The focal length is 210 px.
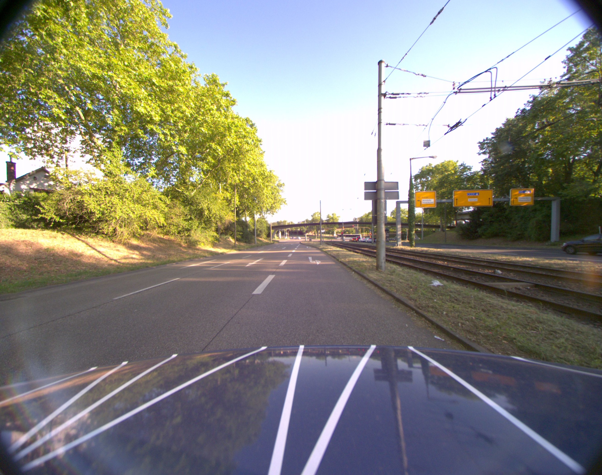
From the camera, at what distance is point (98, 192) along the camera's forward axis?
49.0ft

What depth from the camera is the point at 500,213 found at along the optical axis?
35.0m

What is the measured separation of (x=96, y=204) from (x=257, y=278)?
12.4 m

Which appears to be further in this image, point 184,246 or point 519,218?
point 519,218

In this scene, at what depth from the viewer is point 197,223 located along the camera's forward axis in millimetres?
25220

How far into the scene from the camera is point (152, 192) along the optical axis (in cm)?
1536

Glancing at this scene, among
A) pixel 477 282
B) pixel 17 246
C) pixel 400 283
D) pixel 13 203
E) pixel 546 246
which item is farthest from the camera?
pixel 546 246

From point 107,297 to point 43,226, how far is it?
17285 millimetres

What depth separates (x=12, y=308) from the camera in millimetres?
5806

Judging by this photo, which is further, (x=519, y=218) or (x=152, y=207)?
(x=519, y=218)

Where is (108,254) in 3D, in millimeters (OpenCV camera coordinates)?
(-12658, 929, 13820)

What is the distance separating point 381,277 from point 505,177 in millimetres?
38661

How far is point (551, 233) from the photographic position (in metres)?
25.6

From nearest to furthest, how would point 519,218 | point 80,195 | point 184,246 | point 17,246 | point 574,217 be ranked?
point 17,246, point 80,195, point 184,246, point 574,217, point 519,218

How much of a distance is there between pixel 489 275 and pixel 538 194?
3468 centimetres

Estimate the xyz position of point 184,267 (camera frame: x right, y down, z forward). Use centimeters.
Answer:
(-751, 177, 1354)

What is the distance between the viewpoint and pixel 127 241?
1500 cm

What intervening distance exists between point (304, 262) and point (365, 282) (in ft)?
23.4

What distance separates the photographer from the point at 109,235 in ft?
51.7

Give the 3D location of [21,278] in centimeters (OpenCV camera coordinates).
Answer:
(-1124, 154, 845)

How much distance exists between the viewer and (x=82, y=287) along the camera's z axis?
27.4 ft

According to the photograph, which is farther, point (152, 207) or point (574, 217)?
point (574, 217)

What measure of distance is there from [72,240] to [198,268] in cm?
882
